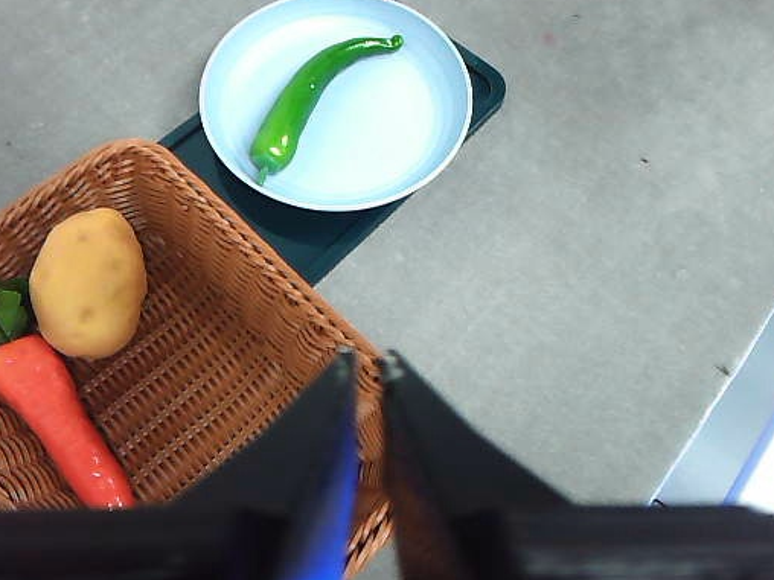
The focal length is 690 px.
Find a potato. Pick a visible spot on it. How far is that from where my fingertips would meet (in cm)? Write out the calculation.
Where the fingertips would meet: at (369, 373), depth: about 13.3 cm
Potato: at (89, 282), depth: about 39.3 cm
Ahead = object depth - fingertip depth = 39.3 - 13.3 = 26.0 cm
Right of the fingertips: about -15.9 cm
Down from the fingertips: about 0.1 cm
Distance = sqrt(ahead^2 + right^2 + down^2) = sqrt(26.0^2 + (-15.9)^2 + 0.1^2) = 30.5 cm
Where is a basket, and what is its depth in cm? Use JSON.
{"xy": [236, 355], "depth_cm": 43.4}
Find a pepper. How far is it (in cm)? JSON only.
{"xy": [305, 99], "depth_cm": 51.1}
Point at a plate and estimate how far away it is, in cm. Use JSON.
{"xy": [396, 133], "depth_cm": 52.5}
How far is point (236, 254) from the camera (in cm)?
41.8
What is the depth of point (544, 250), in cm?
48.6
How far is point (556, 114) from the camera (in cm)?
54.1
